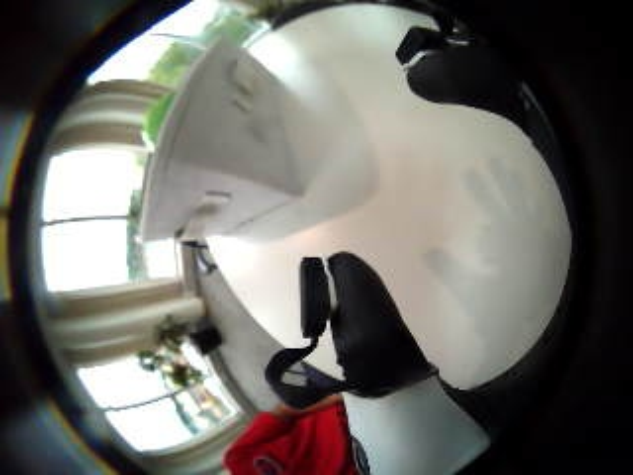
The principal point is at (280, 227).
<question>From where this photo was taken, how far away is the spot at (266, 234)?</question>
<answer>The distance between the lens and the spot at (266, 234) is 26.6 cm.</answer>
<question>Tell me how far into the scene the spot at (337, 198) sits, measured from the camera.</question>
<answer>The spot at (337, 198) sits 18.0 cm from the camera.</answer>
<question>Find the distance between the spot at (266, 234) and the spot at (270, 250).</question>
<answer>The estimated distance from the spot at (270, 250) to the spot at (266, 234) is 2.8 cm.</answer>
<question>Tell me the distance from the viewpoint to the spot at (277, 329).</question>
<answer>Measured from the camera, the spot at (277, 329) is 22.1 cm away.</answer>
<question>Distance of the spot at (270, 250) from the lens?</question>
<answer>The depth of the spot at (270, 250) is 26.2 cm.</answer>
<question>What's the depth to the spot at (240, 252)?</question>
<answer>The spot at (240, 252) has a depth from the camera of 32.0 cm.</answer>
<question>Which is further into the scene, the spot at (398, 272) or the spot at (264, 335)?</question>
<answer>Checking the spot at (398, 272) against the spot at (264, 335), the farther from the camera turns out to be the spot at (264, 335).</answer>
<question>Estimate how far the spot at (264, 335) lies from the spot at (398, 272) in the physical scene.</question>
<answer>distance from the spot at (398, 272) to the spot at (264, 335) is roughly 23.3 cm</answer>
